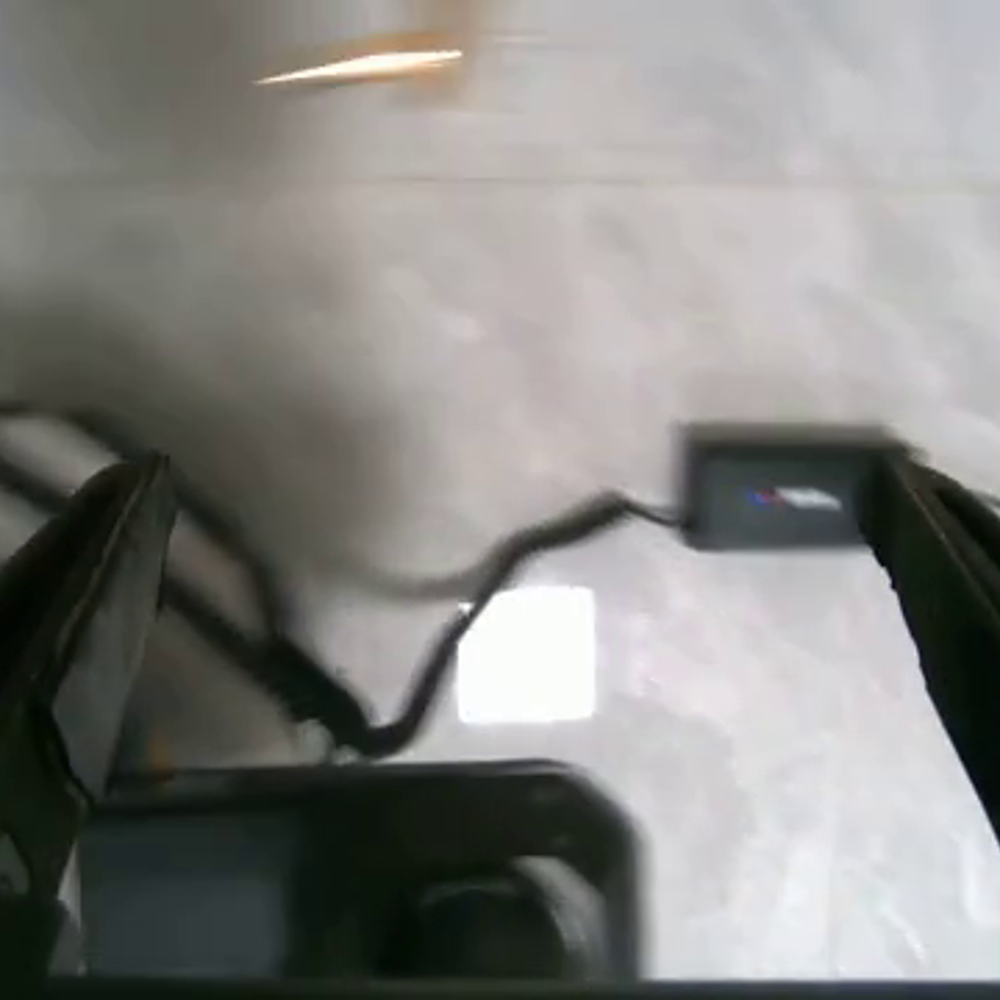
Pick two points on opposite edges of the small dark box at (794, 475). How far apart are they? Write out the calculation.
Real size: about 10.9 cm
Opposite edges: (794, 426), (794, 548)
Size in pixels = 548 - 426 = 122 px
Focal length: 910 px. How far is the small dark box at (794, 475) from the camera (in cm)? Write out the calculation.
Depth = focal length * real size / size in pixels = 910 * 10.9 / 122 = 81.3 cm
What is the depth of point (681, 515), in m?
0.82
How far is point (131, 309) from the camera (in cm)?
74.8
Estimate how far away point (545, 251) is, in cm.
77.0
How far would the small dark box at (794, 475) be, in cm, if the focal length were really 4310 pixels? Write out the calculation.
Depth = focal length * real size / size in pixels = 4310 * 10.9 / 122 = 385.1 cm
